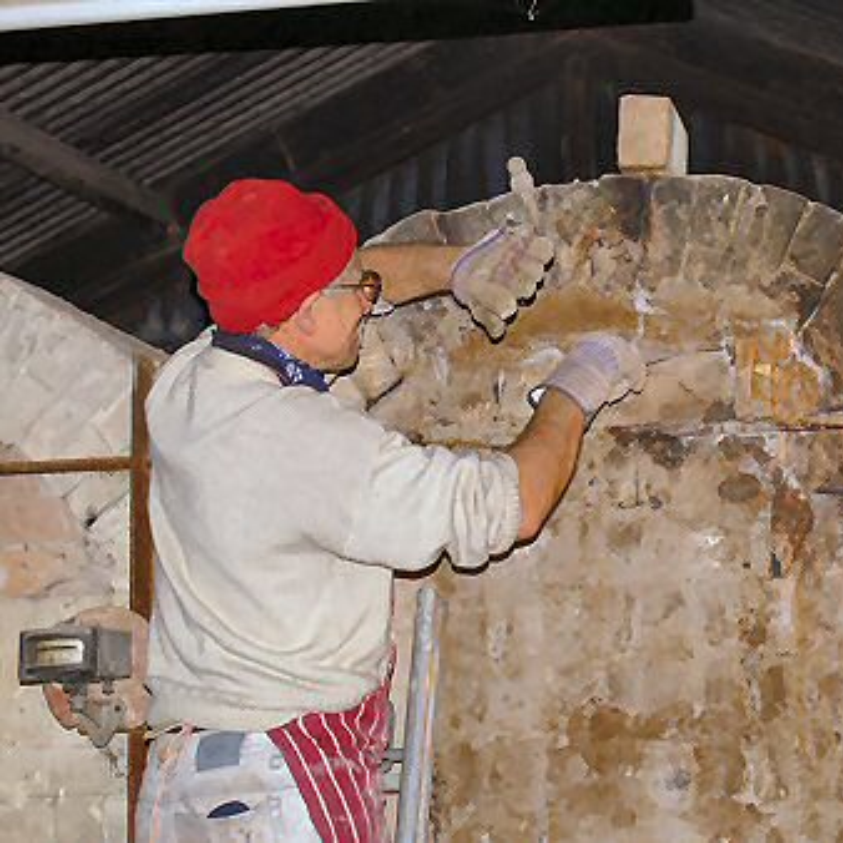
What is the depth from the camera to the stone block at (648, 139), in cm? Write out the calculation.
Opposite edges: (652, 95), (652, 175)
Physical span across the line of sight ≈ 22.4 cm
Span in pixels = 175 − 95 = 80 px
Focal length ≈ 1920 px
Depth = focal length × physical span ÷ span in pixels = 1920 × 22.4 ÷ 80 = 537.6 cm
